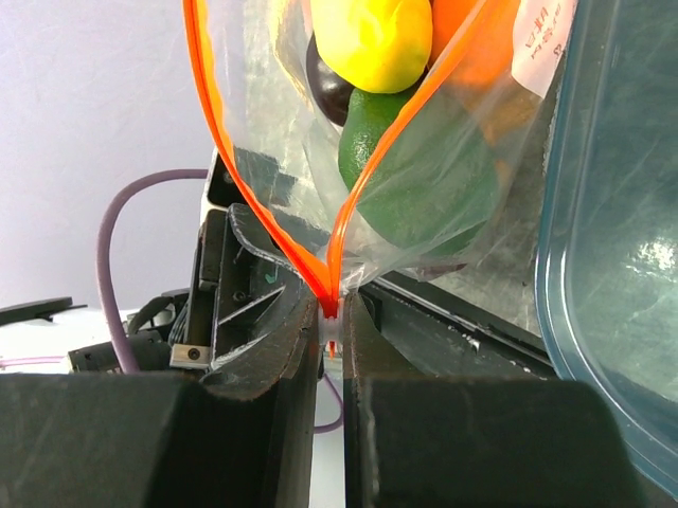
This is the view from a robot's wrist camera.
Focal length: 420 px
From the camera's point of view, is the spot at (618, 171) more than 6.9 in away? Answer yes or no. yes
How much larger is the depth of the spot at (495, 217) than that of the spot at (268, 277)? Behind the spot at (268, 277), at a greater camera distance, sits the spot at (495, 217), by 3.2 in.
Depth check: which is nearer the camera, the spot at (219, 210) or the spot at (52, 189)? In the depth comparison of the spot at (219, 210) and the spot at (52, 189), the closer one is the spot at (219, 210).
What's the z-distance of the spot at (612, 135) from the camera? The camera depth at the spot at (612, 135) is 8.8 in.
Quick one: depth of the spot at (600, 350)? Measured from the camera, the spot at (600, 350) is 9.7 in away.
